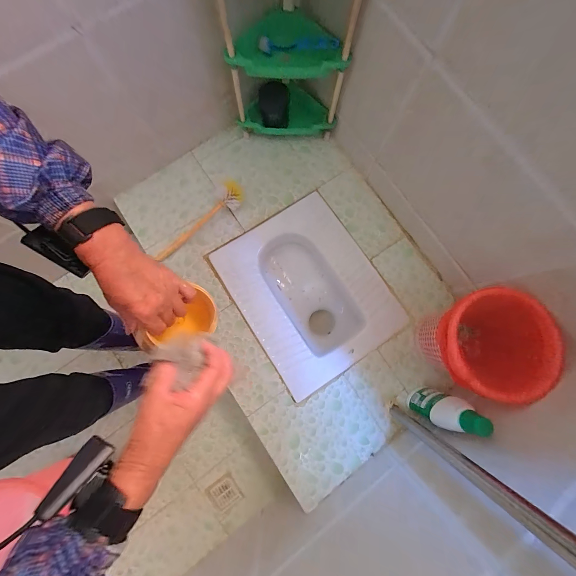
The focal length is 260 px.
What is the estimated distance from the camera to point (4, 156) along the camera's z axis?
9.35 inches

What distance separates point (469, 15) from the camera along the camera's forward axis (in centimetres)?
47.5

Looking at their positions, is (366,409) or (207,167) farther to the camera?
(207,167)

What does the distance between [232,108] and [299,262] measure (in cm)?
55.7

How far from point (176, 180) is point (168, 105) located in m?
0.26

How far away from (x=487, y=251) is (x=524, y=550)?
597 millimetres

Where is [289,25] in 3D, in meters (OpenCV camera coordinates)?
(0.004, -0.705, 0.696)

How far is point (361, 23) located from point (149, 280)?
2.476 feet

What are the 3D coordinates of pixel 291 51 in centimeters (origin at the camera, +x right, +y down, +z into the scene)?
(1.1, -66.2, 72.5)

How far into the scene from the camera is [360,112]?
804mm

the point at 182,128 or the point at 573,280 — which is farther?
the point at 182,128

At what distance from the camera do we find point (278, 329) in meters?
0.78

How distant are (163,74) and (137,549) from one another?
1442 millimetres

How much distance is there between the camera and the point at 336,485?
2.298ft

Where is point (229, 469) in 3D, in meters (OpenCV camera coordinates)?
(-0.193, 0.596, 0.852)

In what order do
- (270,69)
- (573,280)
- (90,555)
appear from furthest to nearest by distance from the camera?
(270,69), (573,280), (90,555)

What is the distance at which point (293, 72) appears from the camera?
2.338 feet

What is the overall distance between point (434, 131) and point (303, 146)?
1.403 ft

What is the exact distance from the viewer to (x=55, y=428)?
48.1 centimetres

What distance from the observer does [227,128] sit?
3.075 feet

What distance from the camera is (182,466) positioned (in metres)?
0.85

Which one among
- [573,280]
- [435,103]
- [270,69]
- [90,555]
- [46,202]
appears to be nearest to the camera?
[90,555]

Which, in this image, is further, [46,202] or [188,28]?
[188,28]
